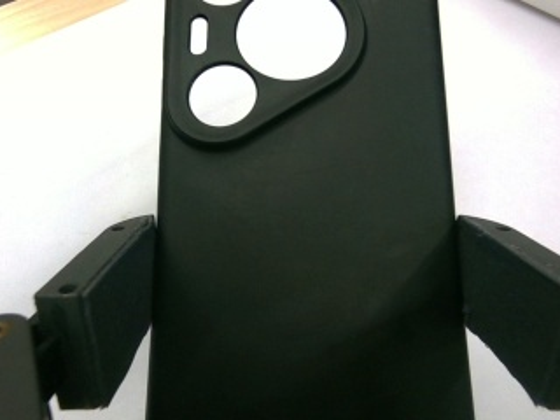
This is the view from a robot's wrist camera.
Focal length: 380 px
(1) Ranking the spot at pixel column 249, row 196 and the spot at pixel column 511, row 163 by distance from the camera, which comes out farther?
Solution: the spot at pixel column 511, row 163
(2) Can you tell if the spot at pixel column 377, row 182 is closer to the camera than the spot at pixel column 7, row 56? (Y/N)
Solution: Y
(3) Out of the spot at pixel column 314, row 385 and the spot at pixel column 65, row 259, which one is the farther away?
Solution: the spot at pixel column 65, row 259
